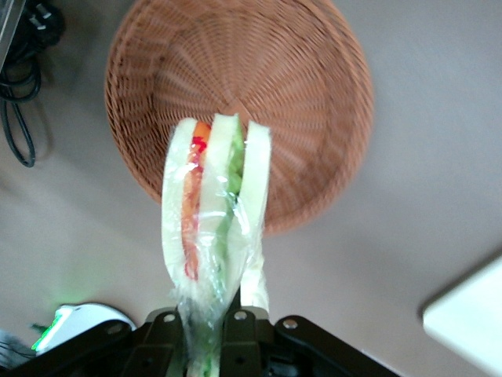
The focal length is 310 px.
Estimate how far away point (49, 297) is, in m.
0.592
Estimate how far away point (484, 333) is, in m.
0.471
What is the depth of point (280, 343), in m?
0.105
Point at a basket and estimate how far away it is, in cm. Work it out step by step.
Location: (281, 63)
Opposite edges: (108, 117), (371, 117)
Size in pixels = 371 - 108 = 263 px
True size ≈ 29.4 cm
Depth = focal length × true size / size in pixels = 310 × 29.4 / 263 = 34.7 cm
